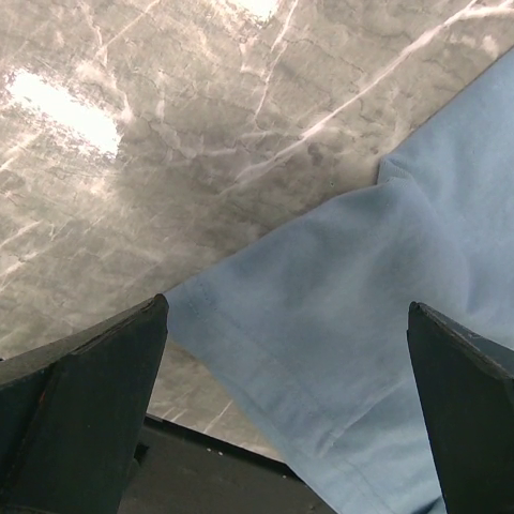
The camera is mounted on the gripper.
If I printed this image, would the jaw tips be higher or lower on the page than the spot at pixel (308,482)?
higher

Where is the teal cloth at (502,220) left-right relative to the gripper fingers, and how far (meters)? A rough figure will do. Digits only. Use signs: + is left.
-0.09

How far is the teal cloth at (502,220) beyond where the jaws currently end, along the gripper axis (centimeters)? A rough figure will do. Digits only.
5

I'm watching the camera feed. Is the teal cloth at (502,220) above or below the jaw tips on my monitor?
above

